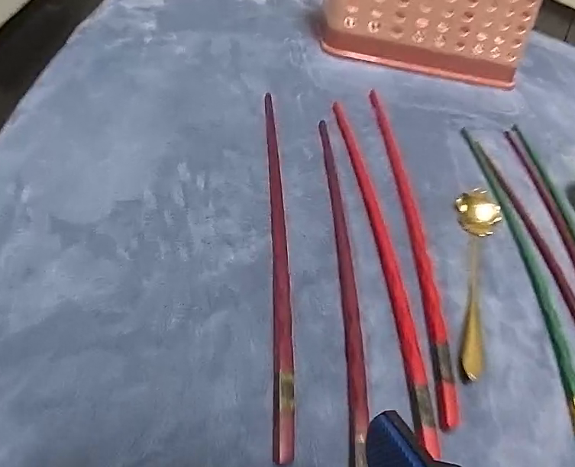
From where the camera stands, is the spot at (331, 446) or the spot at (232, 147) closer?

Pretty sure it's the spot at (331, 446).

From where the camera stands, is the spot at (30, 105) or the spot at (100, 398) closer?

Pretty sure it's the spot at (100, 398).

From where the camera stands, is the spot at (0, 326) or the spot at (441, 25) closer?

Pretty sure it's the spot at (0, 326).

The spot at (418, 456) is how far from the camera?

9.2 centimetres from the camera.

